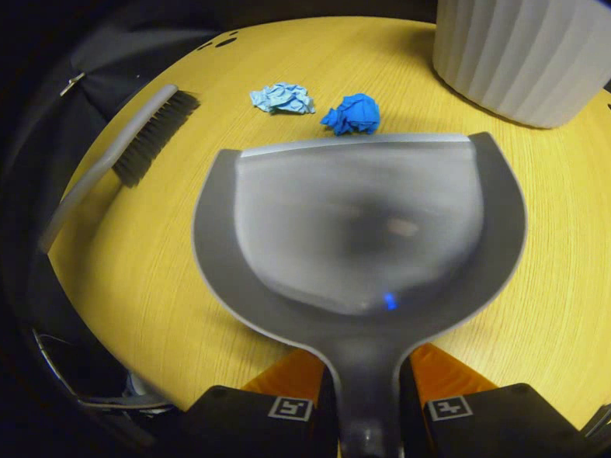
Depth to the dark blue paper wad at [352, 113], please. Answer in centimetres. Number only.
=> 18.8
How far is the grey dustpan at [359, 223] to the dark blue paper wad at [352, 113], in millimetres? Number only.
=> 110
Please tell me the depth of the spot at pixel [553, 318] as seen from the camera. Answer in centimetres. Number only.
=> 10.5
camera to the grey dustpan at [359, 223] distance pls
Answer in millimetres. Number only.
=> 167
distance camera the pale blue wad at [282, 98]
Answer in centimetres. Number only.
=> 21.3
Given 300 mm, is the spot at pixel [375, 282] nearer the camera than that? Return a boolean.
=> True
